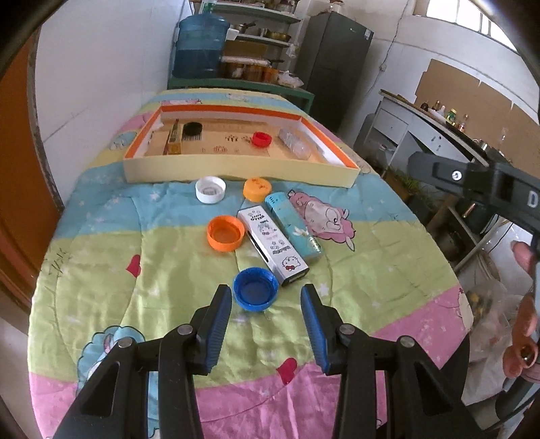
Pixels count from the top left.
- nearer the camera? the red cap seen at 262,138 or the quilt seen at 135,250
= quilt
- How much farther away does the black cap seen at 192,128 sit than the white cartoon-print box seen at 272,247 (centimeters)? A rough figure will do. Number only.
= 11
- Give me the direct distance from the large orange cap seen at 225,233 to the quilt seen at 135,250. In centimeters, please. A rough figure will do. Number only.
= 8
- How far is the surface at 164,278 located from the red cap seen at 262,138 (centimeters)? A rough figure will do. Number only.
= 26
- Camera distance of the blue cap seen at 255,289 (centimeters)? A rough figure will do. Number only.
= 14
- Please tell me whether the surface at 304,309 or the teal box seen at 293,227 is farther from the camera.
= teal box seen at 293,227
